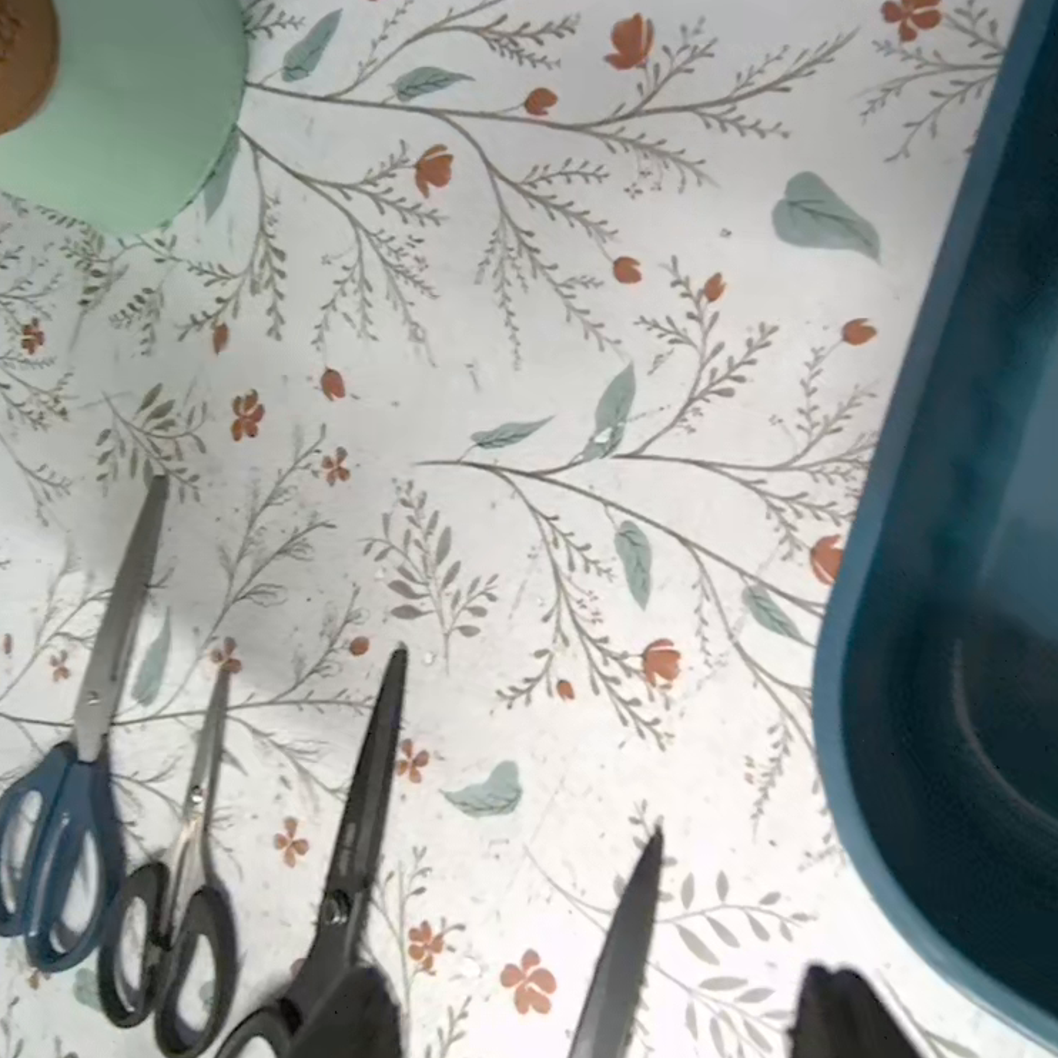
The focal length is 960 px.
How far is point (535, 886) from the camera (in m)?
0.272
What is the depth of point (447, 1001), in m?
0.282
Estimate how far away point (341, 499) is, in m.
0.314
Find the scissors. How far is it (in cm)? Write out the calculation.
Location: (76, 830)
Endpoints: (25, 946), (165, 495)
Apparent span = sqrt((165 - 25)^2 + (946 - 495)^2) = 472 px
Actual span ≈ 16.5 cm
Depth = focal length * actual span / apparent span = 960 * 16.5 / 472 = 33.6 cm
